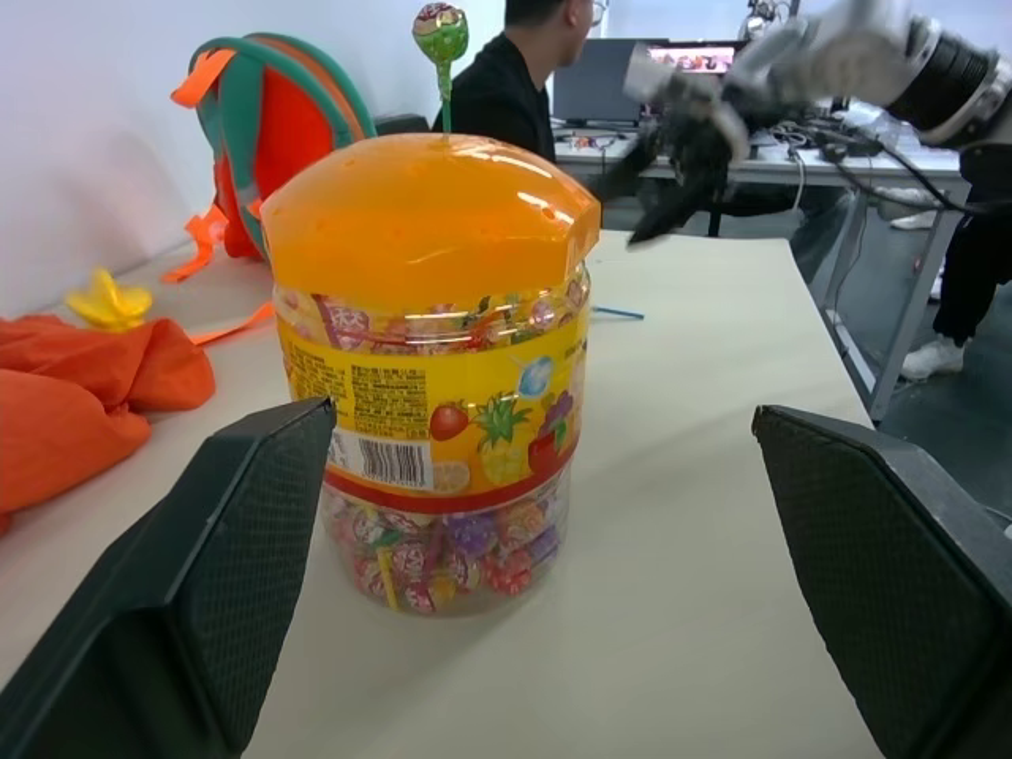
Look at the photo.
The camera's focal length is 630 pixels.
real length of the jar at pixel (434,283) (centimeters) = 21
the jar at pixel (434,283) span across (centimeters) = 12
